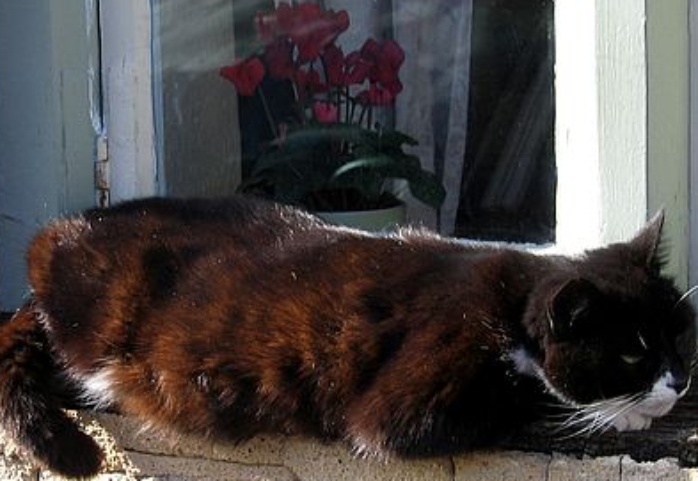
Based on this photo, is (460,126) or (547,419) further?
(460,126)

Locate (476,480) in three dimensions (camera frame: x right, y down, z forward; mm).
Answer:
(167, 312, 2359)

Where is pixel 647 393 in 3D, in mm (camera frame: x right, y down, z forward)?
(378, 194, 2300)

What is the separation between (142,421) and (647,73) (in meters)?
0.84

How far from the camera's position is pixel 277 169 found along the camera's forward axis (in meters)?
2.89

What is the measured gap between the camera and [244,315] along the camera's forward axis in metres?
2.47

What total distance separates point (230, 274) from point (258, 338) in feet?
0.41

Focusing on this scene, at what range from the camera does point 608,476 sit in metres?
2.28

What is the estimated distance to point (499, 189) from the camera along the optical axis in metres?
2.71

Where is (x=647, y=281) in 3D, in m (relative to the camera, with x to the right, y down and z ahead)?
(0.38, 0.05, 2.31)

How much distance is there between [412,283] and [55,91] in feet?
2.39

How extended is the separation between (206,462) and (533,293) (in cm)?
54

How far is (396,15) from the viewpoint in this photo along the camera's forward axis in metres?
2.79

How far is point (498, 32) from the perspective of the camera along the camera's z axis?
2688mm

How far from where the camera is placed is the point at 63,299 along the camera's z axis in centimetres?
264

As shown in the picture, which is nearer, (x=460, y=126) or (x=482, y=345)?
(x=482, y=345)

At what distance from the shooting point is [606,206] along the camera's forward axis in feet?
8.18

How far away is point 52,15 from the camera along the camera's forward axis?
2.78 m

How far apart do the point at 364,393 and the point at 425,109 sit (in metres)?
0.61

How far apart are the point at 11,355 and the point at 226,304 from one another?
1.14 feet
